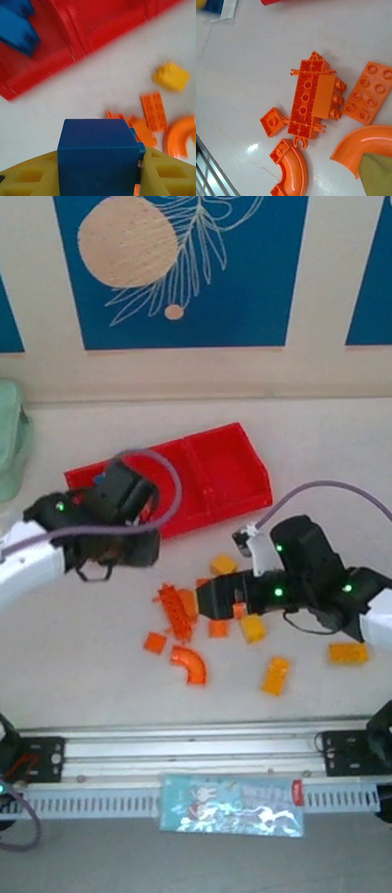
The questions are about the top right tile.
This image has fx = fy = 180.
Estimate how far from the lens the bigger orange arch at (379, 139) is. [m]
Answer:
approximately 0.170 m
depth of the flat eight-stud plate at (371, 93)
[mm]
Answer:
approximately 184 mm
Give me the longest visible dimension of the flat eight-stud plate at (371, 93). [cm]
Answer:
approximately 6.3 cm
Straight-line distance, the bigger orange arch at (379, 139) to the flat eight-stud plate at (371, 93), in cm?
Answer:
approximately 4.7 cm
